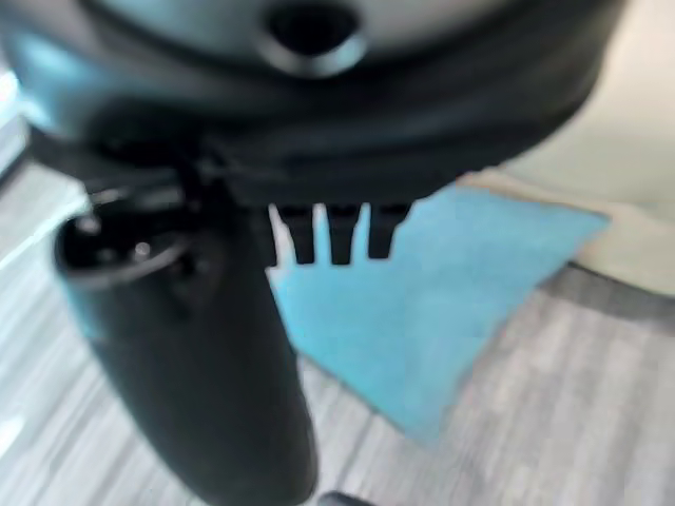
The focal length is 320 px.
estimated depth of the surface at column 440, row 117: 4.9 cm
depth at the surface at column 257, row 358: 8.1 cm
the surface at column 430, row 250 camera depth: 41.6 cm
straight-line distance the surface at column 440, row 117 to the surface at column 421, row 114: 0.3 cm
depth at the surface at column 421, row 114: 4.8 cm
